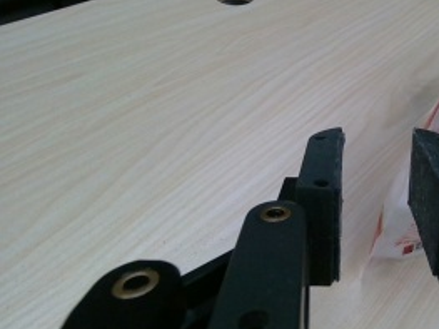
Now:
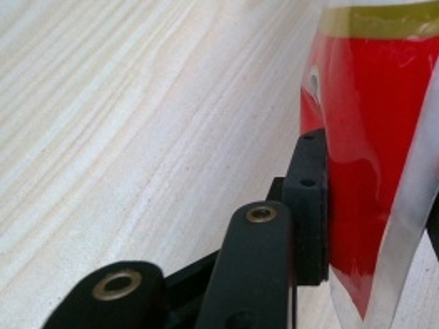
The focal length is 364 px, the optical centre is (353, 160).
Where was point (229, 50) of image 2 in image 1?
[369, 151]
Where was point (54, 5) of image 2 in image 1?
[273, 106]
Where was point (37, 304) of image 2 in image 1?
hidden
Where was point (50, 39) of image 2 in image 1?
[268, 124]
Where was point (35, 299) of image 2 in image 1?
hidden
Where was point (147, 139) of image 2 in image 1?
hidden
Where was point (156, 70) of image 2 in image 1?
hidden
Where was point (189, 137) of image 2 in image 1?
hidden
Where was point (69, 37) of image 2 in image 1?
[277, 125]
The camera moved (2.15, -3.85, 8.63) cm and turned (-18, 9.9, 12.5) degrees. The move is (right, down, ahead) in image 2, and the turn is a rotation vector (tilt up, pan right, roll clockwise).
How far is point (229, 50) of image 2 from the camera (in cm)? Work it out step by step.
In image 1: (369, 151)
Lens distortion: small
Without the rotation = (369, 151) rotated by (18, -9.9, -12.5) degrees = (289, 35)
Disparity in x = 289 - 229 = 60 px
Pixels from centre = 289 - 353 = -64 px
Depth = (focal length * move right - pixels from centre * move ahead) / disparity = (364 * 2.15 - (-64) * 8.63) / 60 = (782.6 - (-552.32)) / 60 = 1334.92 / 60 = 22.2 cm
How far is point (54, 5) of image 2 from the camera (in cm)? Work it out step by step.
In image 1: (273, 106)
Lens distortion: small
Without the rotation = (273, 106) rotated by (18, -9.9, -12.5) degrees = (166, 3)
Disparity in x = 166 - 54 = 112 px
Pixels from centre = 166 - 353 = -187 px
Depth = (focal length * move right - pixels from centre * move ahead) / disparity = (364 * 2.15 - (-187) * 8.63) / 112 = (782.6 - (-1613.81)) / 112 = 2396.41 / 112 = 21.4 cm
